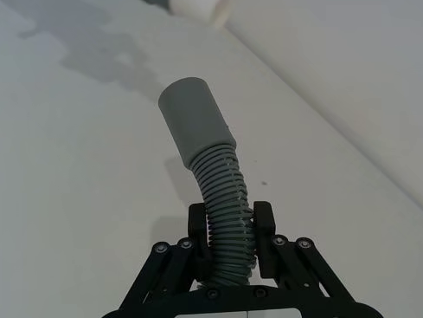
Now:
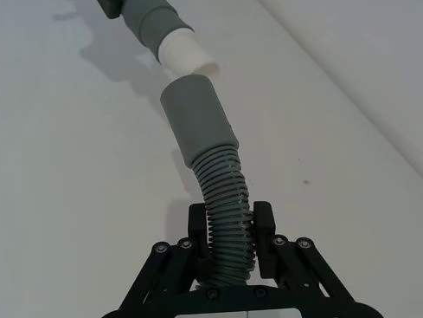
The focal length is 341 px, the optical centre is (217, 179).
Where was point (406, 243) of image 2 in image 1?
[363, 235]
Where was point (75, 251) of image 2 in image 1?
[12, 276]
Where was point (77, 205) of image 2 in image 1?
[14, 226]
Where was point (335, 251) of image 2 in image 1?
hidden
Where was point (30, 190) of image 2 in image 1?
out of view
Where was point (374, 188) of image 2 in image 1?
[328, 183]
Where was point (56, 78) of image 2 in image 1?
out of view
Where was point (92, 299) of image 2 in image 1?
out of view
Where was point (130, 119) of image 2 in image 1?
[71, 132]
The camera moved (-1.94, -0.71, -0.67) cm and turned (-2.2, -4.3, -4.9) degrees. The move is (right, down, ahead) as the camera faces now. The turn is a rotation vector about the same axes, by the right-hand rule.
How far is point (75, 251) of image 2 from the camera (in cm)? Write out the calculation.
Same point in image 1: (12, 276)
Lens distortion: small
With the camera's turn undone = (12, 276) rotated by (2.2, 4.3, 4.9) degrees = (41, 243)
Shift in x = 41 - 75 = -34 px
Pixels from centre = 41 - 217 = -176 px
Depth = (focal length * move right - pixels from centre * move ahead) / shift = (341 * (-1.94) - (-176) * (-0.67)) / (-34) = (-661.54 - 117.92) / (-34) = -779.46 / (-34) = 22.9 cm
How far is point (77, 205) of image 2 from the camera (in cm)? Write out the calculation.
Same point in image 1: (14, 226)
Lens distortion: small
With the camera's turn undone = (14, 226) rotated by (2.2, 4.3, 4.9) degrees = (45, 195)
Shift in x = 45 - 77 = -32 px
Pixels from centre = 45 - 217 = -172 px
Depth = (focal length * move right - pixels from centre * move ahead) / shift = (341 * (-1.94) - (-172) * (-0.67)) / (-32) = (-661.54 - 115.24) / (-32) = -776.78 / (-32) = 24.3 cm
